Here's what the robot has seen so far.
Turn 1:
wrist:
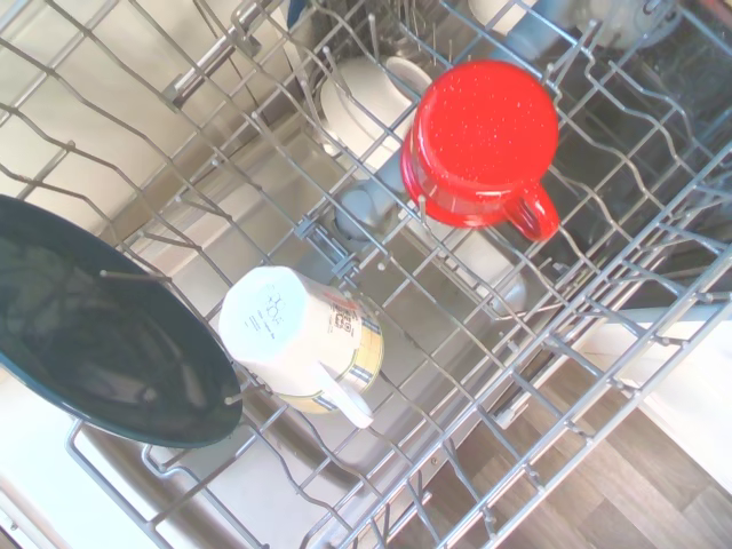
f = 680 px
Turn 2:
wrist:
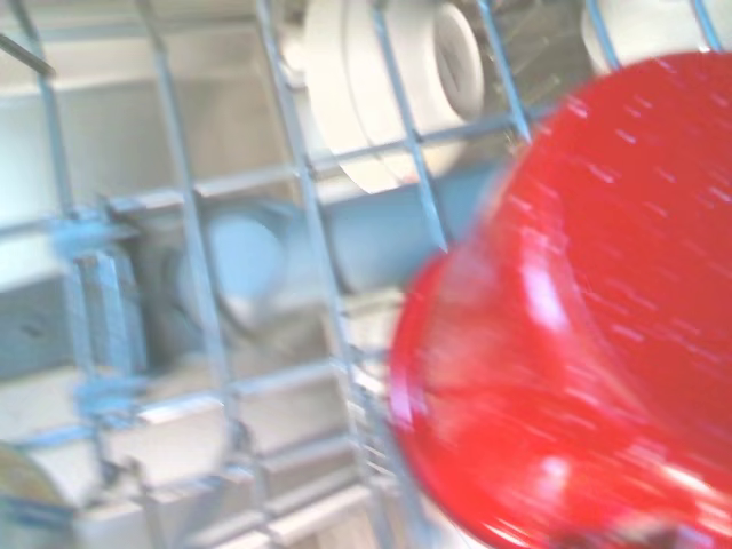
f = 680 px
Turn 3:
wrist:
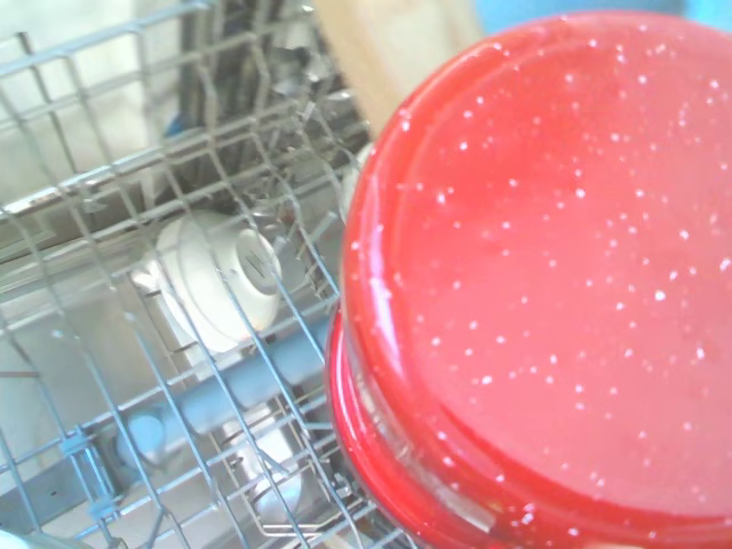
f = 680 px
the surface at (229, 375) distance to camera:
17.8 inches
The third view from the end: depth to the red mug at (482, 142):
14.8 inches
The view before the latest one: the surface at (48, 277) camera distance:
8.4 inches
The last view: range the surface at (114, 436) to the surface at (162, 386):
1.7 inches
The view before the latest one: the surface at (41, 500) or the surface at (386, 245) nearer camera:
the surface at (41, 500)
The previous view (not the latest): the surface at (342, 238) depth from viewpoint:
7.4 inches
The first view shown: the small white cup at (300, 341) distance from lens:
14.8 inches
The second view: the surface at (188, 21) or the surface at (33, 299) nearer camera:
the surface at (33, 299)
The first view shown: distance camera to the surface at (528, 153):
14.8 inches
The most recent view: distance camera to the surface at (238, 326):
26.6 inches
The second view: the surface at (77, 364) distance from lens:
8.5 inches
